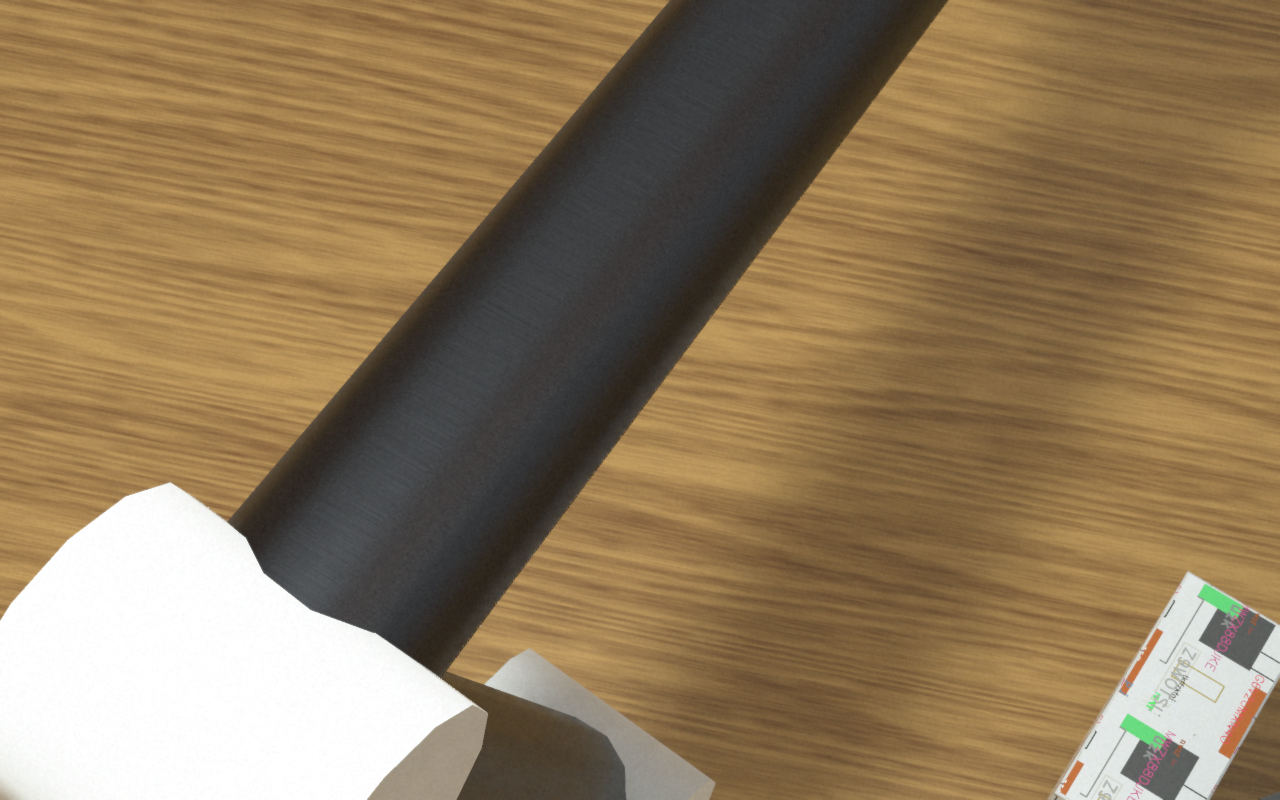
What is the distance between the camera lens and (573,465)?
0.47m

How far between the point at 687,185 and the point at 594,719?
28.5 cm

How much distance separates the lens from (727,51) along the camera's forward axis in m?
0.51

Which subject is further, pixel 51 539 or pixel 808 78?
pixel 51 539

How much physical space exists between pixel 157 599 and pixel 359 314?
605mm

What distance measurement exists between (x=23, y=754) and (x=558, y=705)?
0.33 meters

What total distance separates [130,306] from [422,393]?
589 millimetres

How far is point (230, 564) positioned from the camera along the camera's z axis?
1.402 feet

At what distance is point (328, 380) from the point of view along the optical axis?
1.00 meters

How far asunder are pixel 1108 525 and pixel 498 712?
464 mm

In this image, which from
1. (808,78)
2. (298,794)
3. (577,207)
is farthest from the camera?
(808,78)

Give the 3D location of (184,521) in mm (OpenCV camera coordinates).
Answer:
(-81, 22, 433)

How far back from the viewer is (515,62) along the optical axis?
1.07 metres

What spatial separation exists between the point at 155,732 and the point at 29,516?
1.949ft

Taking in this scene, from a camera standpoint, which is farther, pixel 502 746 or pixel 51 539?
pixel 51 539

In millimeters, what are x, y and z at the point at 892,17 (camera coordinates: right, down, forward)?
(56, -84, 537)

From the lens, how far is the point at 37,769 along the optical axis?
417mm

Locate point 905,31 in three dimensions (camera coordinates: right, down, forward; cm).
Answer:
(5.9, -8.2, 54.3)

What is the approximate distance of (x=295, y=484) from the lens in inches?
17.55

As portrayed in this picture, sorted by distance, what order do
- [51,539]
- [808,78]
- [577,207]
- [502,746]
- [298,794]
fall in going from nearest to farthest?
[298,794], [577,207], [808,78], [502,746], [51,539]

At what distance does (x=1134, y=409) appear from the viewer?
1002mm

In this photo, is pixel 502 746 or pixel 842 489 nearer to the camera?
pixel 502 746

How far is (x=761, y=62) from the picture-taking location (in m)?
0.51
